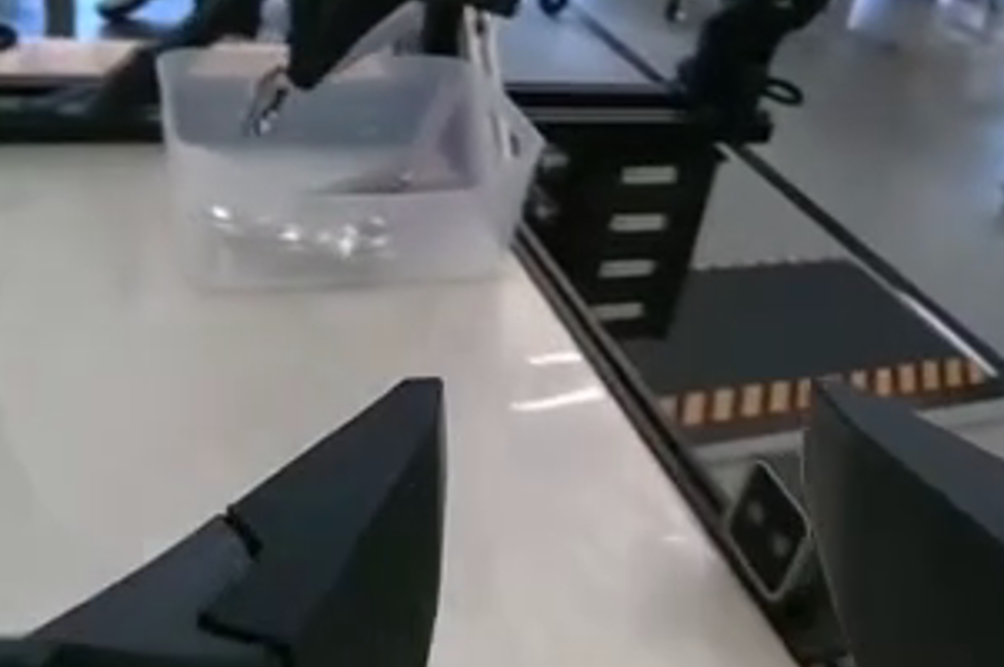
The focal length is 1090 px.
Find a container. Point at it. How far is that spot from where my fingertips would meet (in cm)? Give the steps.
Where the fingertips would meet: at (627, 430), depth ≈ 11.0 cm
Container: at (418, 208), depth ≈ 59.6 cm
Forward = object depth - fingertip depth = 59.6 - 11.0 = 48.6 cm
Right of the fingertips ≈ -7.0 cm
Down from the fingertips ≈ -3.7 cm
Total distance = √(forward² + right² + down²) = √(48.6² + (-7.0)² + (-3.7)²) = 49.2 cm
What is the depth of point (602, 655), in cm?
40.4
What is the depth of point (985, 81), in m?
3.889
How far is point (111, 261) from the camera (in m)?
0.566
